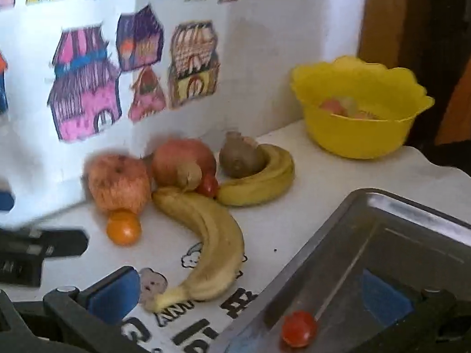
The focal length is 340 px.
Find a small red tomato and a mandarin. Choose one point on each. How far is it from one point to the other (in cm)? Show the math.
Small red tomato: pixel (297, 329), depth ≈ 21.7 cm
Mandarin: pixel (124, 228), depth ≈ 29.0 cm
Difference in the image plane ≈ 15.8 cm
Depth difference = 29.0 - 21.7 = 7.3 cm
Distance = √(difference in the image plane² + depth difference²) = √(15.8² + 7.3²) = 17.4 cm
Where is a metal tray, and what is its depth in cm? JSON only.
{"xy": [427, 229], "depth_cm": 34.9}
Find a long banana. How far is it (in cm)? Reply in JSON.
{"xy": [205, 238], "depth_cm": 28.4}
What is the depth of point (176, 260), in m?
0.291
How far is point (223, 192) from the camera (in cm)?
35.5
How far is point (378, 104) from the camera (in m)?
0.546
